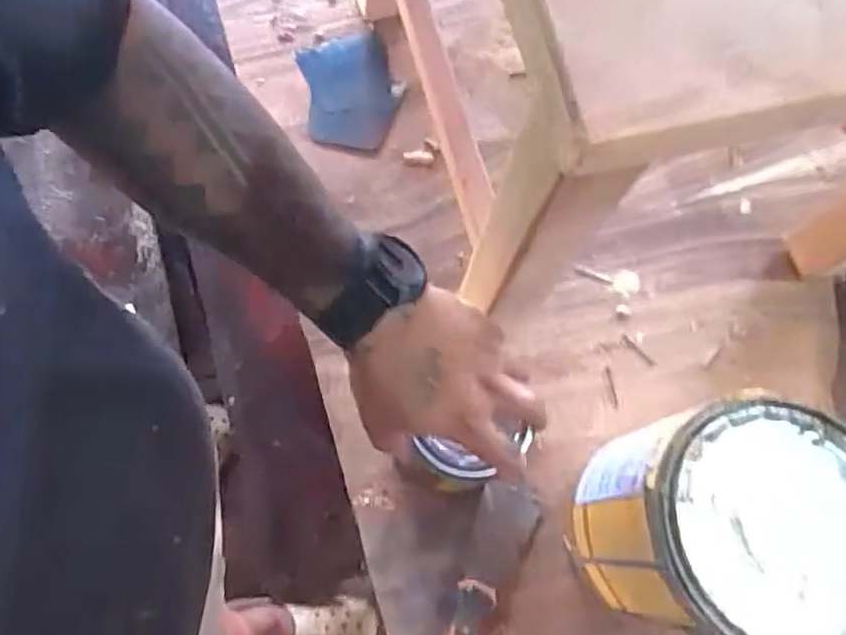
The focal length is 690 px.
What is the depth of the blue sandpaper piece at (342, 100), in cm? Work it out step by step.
Edges: (364, 25), (364, 156)
Actual size ≈ 15.0 cm
Apparent size = 156 - 25 = 131 px
Distance = focal length · actual size / apparent size = 690 · 15.0 / 131 = 79.0 cm
